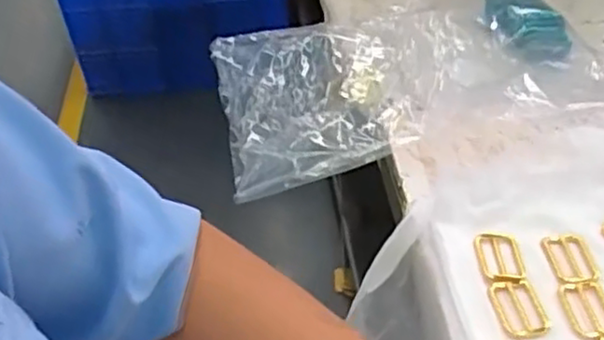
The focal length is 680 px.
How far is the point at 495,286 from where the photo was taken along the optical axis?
1.484ft

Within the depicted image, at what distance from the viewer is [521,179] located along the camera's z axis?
0.512 metres

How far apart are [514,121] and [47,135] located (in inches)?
15.43

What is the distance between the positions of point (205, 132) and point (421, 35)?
1395mm

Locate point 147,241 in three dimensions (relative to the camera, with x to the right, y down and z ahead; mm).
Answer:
(-80, 38, 363)

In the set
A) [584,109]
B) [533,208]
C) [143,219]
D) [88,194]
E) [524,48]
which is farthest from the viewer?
[524,48]

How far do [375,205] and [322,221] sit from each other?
14.6 cm

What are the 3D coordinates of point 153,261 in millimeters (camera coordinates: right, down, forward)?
(-76, 47, 360)

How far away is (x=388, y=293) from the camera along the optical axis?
526 millimetres

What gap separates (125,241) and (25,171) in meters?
0.064

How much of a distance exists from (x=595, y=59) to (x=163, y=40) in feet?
4.956

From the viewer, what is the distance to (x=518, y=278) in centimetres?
45.9

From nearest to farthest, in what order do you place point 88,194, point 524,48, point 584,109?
point 88,194 → point 584,109 → point 524,48

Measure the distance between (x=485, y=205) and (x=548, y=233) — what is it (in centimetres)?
5.2

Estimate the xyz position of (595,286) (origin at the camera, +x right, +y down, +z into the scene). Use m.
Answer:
(0.201, 0.079, 0.450)

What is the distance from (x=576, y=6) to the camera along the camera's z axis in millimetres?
772

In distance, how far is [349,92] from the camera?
0.660 meters

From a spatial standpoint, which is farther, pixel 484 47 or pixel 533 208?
pixel 484 47

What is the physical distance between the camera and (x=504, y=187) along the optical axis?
0.507 meters

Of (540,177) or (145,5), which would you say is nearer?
(540,177)

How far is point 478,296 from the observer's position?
445mm

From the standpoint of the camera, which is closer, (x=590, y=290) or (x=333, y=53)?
(x=590, y=290)

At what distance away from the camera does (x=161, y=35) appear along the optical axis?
6.500 ft
